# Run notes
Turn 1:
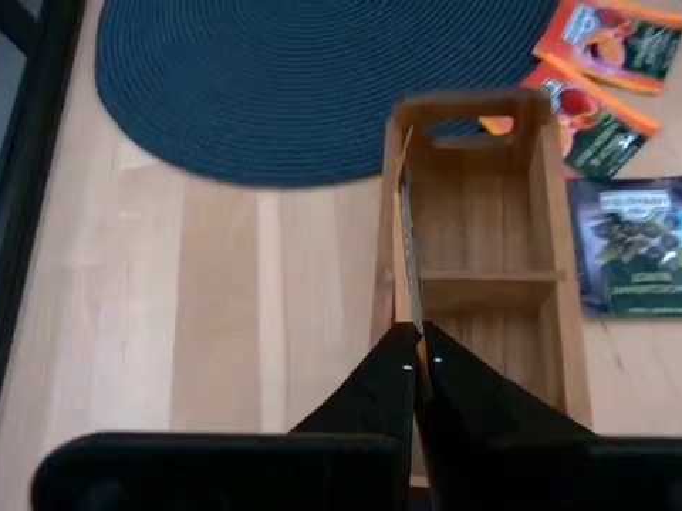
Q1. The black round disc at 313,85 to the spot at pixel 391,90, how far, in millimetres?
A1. About 53 millimeters.

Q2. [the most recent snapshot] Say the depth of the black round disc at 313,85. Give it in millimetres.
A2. About 307 millimeters.

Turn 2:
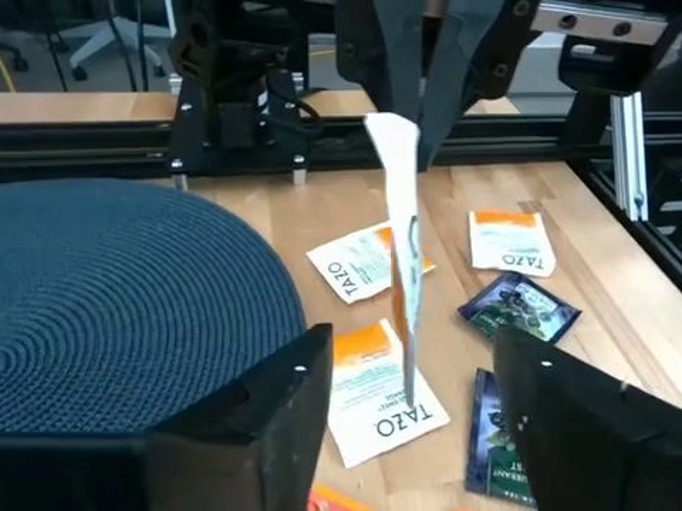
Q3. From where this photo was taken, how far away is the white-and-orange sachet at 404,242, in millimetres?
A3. About 106 millimeters.

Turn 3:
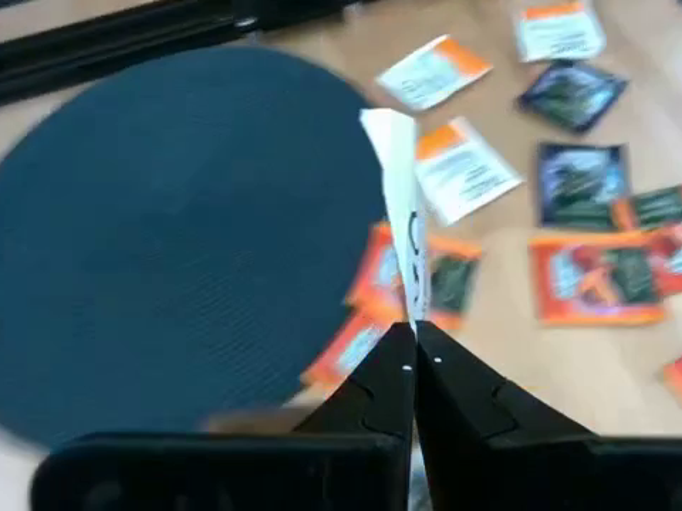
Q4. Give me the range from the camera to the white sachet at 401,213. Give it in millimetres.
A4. About 107 millimeters.

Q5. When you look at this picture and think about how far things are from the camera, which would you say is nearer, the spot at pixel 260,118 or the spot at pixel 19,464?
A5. The spot at pixel 19,464.

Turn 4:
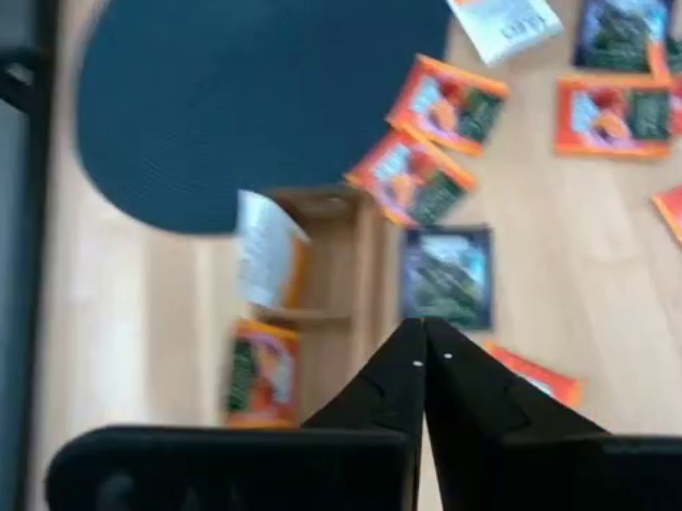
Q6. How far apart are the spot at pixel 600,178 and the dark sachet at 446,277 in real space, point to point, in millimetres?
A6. About 131 millimeters.

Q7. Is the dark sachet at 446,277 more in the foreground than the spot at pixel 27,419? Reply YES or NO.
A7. YES.

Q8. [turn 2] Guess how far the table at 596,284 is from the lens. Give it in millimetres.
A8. About 360 millimeters.

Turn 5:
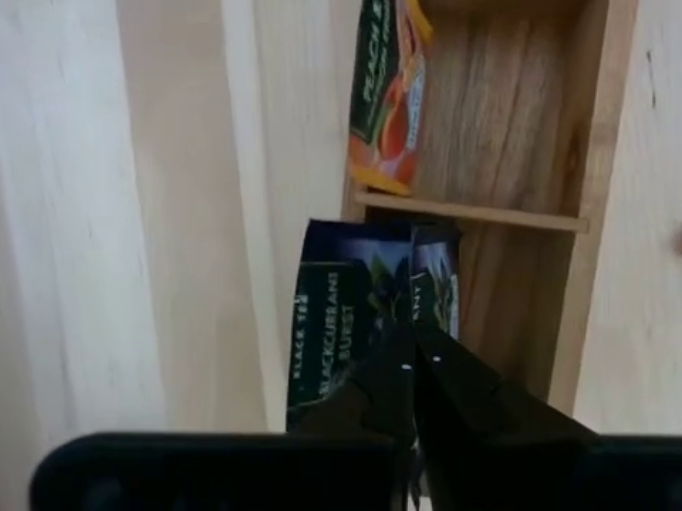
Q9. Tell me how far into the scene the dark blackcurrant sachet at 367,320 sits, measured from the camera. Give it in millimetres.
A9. About 129 millimeters.

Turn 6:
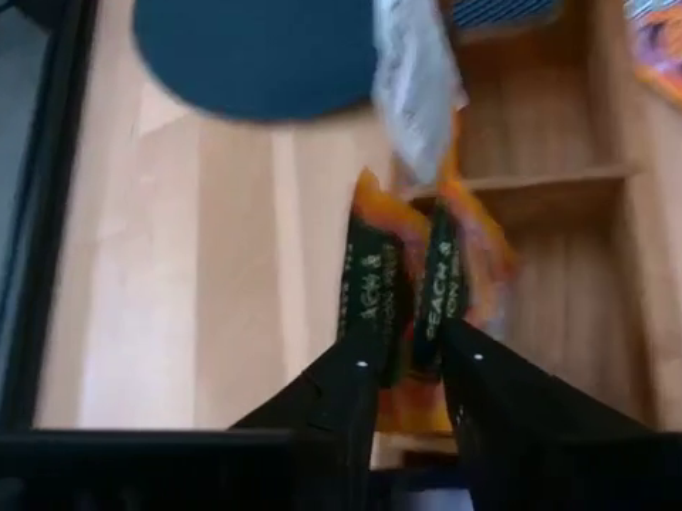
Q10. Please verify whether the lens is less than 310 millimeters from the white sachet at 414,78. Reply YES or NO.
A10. YES.

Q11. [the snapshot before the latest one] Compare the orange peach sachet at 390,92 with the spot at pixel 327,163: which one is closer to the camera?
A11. The orange peach sachet at 390,92.

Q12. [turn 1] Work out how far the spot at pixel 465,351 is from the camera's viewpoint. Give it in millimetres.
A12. About 83 millimeters.

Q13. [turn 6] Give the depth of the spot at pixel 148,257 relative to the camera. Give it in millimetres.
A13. About 259 millimeters.

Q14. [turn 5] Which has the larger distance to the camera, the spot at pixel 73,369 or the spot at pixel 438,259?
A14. The spot at pixel 73,369.

